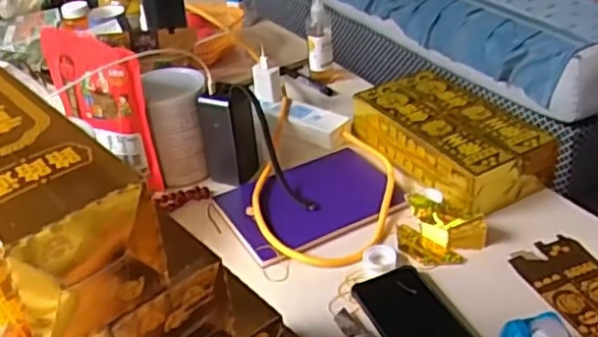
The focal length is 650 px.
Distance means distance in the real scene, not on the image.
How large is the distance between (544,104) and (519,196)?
26.47 inches

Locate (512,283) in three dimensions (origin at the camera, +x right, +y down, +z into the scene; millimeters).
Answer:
(228, 123, 696)

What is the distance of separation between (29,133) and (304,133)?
745 mm

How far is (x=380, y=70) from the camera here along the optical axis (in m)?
2.078

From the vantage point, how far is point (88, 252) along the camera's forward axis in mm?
184

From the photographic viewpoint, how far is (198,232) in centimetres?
81.1

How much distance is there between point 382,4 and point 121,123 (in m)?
1.199

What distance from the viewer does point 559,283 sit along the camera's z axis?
68.5 centimetres

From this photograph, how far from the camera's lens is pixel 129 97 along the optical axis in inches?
31.49

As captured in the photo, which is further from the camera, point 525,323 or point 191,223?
point 191,223

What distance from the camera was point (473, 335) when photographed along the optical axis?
0.629m

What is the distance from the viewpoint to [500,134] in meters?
0.817

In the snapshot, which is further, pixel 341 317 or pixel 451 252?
pixel 451 252

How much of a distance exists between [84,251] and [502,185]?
67.5 centimetres

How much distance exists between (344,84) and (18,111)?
3.004 feet

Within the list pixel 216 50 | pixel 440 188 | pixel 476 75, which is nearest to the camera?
pixel 440 188

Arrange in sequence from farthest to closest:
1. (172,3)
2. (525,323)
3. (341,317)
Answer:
(172,3) → (341,317) → (525,323)

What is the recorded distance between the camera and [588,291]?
2.205 ft

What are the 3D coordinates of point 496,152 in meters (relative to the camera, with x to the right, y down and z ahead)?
(0.237, -0.019, 0.781)

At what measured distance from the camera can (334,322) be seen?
26.03 inches

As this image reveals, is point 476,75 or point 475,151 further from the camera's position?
point 476,75

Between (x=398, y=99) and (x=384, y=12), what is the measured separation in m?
1.003

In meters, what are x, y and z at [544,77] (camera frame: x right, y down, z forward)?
(0.526, -0.196, 1.394)
